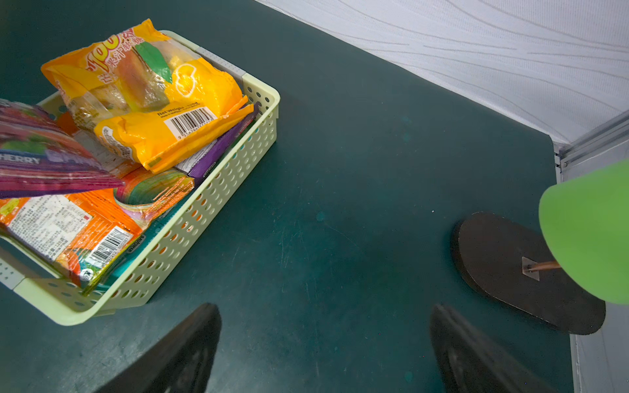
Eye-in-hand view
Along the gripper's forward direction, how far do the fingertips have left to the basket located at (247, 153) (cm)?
22.9
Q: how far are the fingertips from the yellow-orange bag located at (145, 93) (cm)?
28.0
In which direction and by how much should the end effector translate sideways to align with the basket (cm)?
10.3 left
